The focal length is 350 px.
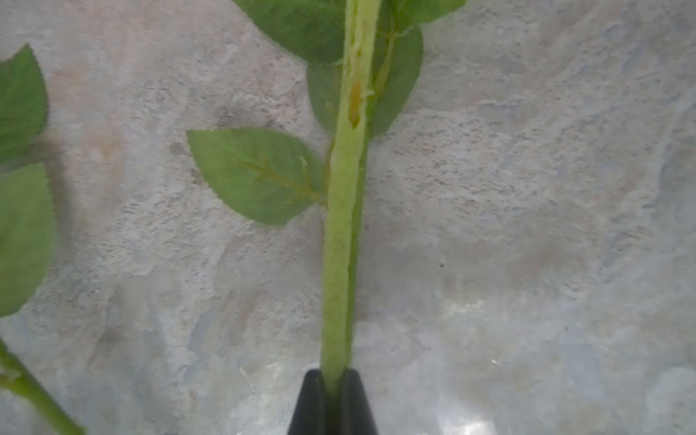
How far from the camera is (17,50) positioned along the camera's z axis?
0.431ft

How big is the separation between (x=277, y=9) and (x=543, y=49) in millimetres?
95

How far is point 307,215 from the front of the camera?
0.427ft

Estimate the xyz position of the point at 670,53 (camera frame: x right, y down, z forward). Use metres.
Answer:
(0.108, -0.052, 0.119)

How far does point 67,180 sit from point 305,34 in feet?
0.361

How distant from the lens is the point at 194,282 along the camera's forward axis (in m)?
0.135

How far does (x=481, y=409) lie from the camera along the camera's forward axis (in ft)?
0.435

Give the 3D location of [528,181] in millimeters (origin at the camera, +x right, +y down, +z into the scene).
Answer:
(63, -12, 125)

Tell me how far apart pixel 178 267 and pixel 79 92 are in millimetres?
77

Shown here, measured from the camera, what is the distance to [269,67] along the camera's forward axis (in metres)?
0.126

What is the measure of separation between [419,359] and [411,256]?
36 mm

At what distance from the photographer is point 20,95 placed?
129 mm

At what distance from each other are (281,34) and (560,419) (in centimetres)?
16.3

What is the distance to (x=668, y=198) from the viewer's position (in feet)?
0.403

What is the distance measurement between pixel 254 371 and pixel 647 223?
149mm

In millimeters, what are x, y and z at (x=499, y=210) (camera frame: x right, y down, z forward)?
(54, -3, 126)

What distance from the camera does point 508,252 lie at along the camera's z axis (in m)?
0.127

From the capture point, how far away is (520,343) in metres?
0.130
